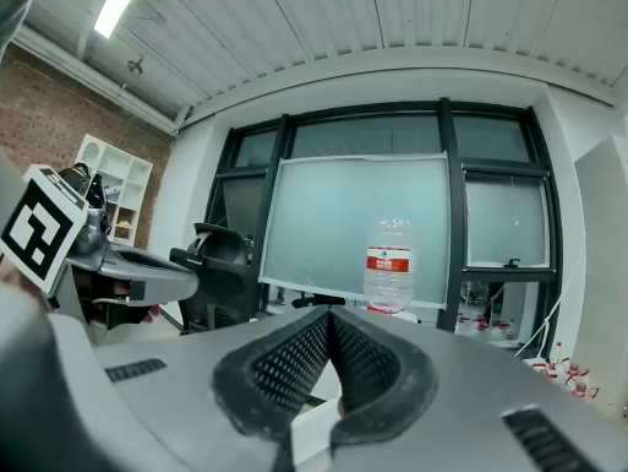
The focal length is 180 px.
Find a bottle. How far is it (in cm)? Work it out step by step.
Position in the image: (389, 272)
Opposite edges: (366, 265), (415, 267)
Apparent size = √((415 − 366)² + (267 − 265)²) = 49 px
Real size ≈ 21.0 cm
Distance = focal length × real size / apparent size = 180 × 21.0 / 49 = 77.1 cm
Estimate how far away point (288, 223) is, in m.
1.655
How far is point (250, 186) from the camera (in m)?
1.947
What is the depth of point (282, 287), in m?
1.577
